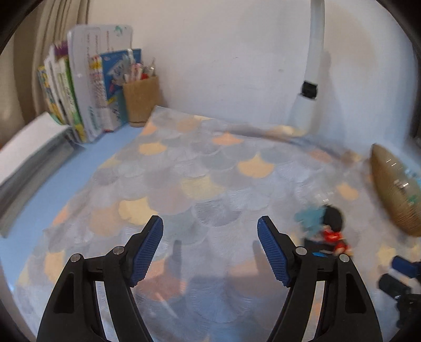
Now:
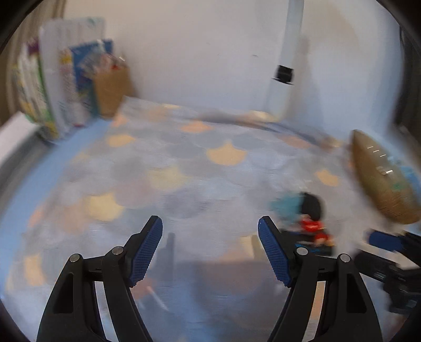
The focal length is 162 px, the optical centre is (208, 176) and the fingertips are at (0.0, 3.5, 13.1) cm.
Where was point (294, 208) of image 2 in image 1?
[317, 219]
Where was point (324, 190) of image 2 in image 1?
[344, 203]
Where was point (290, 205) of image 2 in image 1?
[314, 216]
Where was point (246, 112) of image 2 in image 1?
[275, 126]
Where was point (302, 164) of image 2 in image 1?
[325, 177]
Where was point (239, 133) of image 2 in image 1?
[267, 146]
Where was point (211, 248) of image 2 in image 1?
[241, 254]
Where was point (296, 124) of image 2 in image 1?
[320, 138]
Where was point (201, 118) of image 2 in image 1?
[231, 131]
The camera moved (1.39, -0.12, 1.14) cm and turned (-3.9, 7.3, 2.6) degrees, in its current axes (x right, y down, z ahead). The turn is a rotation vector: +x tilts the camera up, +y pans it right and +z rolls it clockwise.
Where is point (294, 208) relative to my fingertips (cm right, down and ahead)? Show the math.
In image 1: (317, 219)
Lens distortion: too large to triangulate
Depth by eye ≈ 16.0 cm
Right of the camera ≈ 9.5 cm
Down from the camera ≈ 3.6 cm
From the fingertips = (right, down, depth) - fingertips = (9.5, 3.6, 16.0) - (0.0, 3.5, 13.1) = (9.5, 0.1, 2.9) cm
Between the fingers? no
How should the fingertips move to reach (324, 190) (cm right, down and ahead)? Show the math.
In image 1: (344, 203)
Lens distortion: too large to triangulate
Depth by eye ≈ 20.8 cm
Right of the camera ≈ 18.1 cm
Down from the camera ≈ 2.3 cm
From the fingertips = (right, down, depth) - fingertips = (18.1, 2.3, 20.8) - (0.0, 3.5, 13.1) = (18.1, -1.2, 7.7) cm
Between the fingers? no
